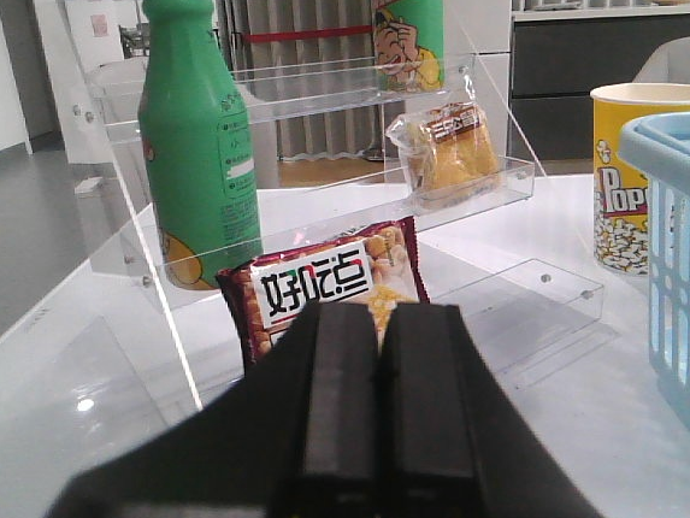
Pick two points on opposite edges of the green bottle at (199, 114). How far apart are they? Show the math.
Physical size ≈ 6.3 cm
Edges: (139, 123), (245, 108)
Size in pixels = √((245 - 139)² + (123 - 108)²) = 107 px
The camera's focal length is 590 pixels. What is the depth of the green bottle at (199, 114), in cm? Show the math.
Depth = focal length · physical size / size in pixels = 590 · 6.3 / 107 = 34.7 cm
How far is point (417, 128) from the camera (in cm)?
49.2
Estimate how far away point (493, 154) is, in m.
0.52
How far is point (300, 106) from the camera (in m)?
0.48
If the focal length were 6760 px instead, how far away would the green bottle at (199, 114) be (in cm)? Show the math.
Depth = focal length · physical size / size in pixels = 6760 · 6.3 / 107 = 398.0 cm
